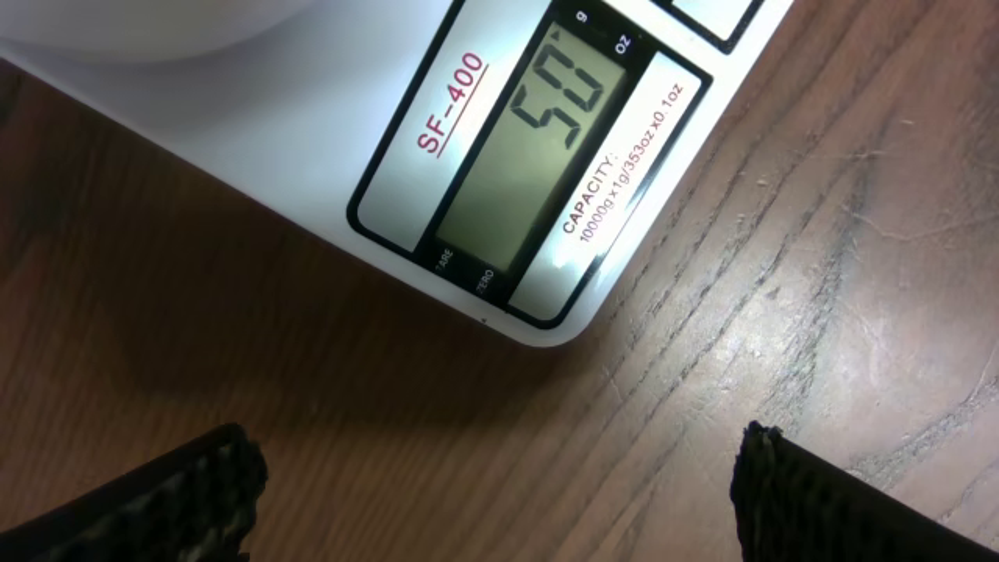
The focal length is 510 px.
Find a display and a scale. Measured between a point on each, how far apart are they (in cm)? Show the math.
Display: at (570, 80), depth ≈ 11.1 cm
Scale: at (470, 133), depth ≈ 11.2 cm
Offset across the image ≈ 2.5 cm
Depth offset = 11.2 - 11.1 = 0.1 cm
Total distance = √(offset across the image² + depth offset²) = √(2.5² + 0.1²) = 2.5 cm
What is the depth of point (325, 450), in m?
0.150
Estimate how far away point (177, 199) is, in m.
0.137
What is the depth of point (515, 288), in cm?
12.1
